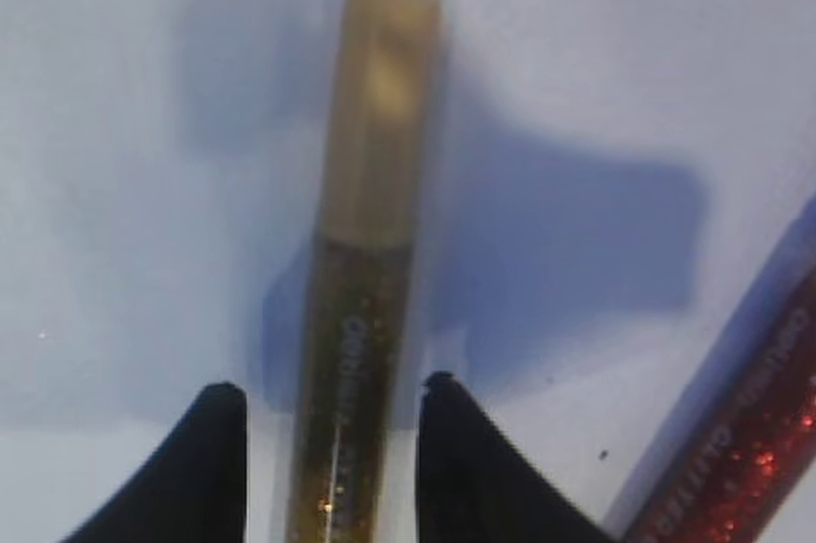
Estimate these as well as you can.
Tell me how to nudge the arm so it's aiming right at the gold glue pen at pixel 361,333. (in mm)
4 millimeters right, 16 millimeters up
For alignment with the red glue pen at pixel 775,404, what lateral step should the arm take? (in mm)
61 millimeters right
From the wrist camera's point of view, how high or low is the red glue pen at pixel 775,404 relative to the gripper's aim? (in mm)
6 millimeters up
